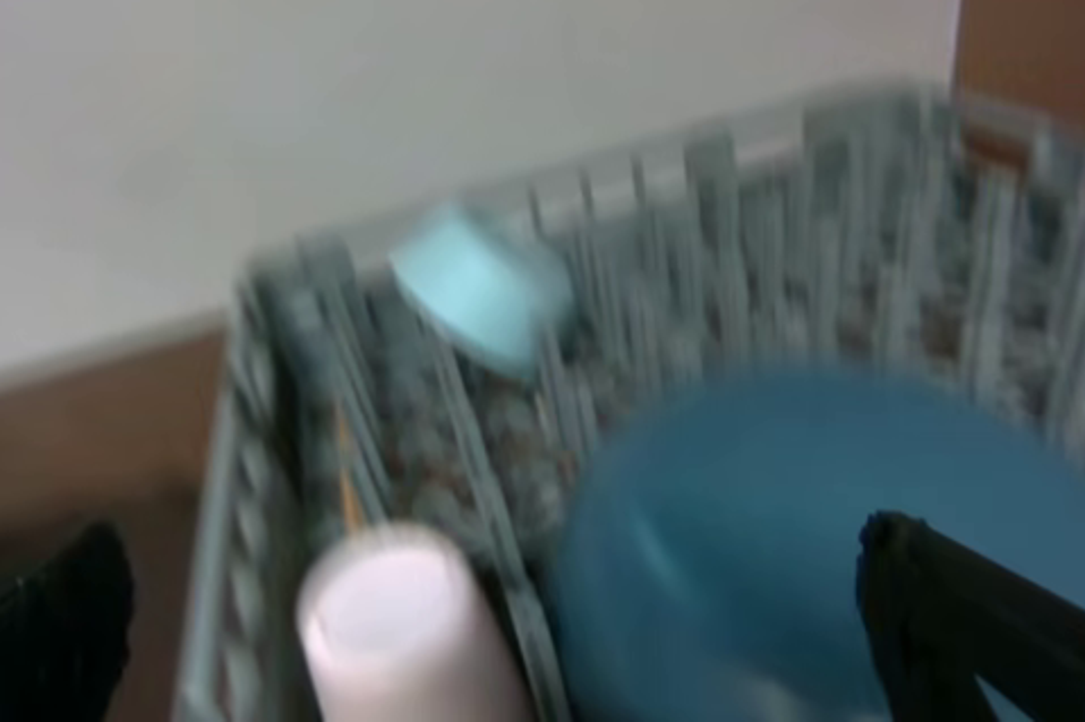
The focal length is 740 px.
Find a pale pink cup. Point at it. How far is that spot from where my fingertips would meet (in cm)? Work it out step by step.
Where the fingertips would meet: at (476, 580), depth ≈ 9.5 cm
Pale pink cup: at (406, 652), depth ≈ 21.5 cm
Ahead = object depth − fingertip depth = 21.5 − 9.5 = 12.0 cm
Right of the fingertips ≈ -2.1 cm
Down from the fingertips ≈ 6.6 cm
Distance = √(ahead² + right² + down²) = √(12.0² + (-2.1)² + 6.6²) = 13.9 cm
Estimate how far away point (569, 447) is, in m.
0.407
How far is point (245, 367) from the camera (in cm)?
39.1
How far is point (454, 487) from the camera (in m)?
0.396
